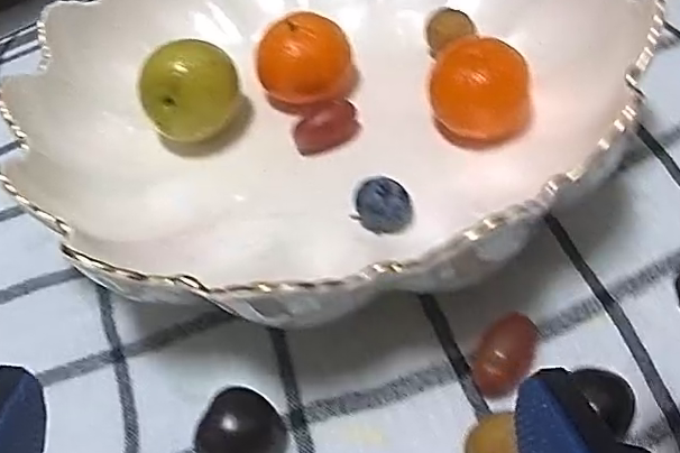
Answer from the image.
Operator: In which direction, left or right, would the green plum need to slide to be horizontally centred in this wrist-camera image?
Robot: right
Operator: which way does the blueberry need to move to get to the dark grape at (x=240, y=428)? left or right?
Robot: left
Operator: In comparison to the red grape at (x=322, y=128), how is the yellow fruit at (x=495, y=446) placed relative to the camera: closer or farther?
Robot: closer
